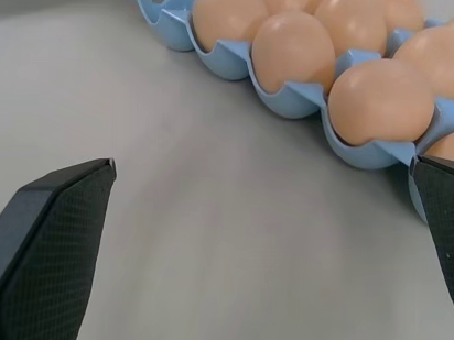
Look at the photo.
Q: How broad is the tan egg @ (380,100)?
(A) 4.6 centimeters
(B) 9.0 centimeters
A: (A)
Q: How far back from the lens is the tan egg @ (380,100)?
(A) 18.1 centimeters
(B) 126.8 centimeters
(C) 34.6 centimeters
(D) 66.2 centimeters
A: (A)
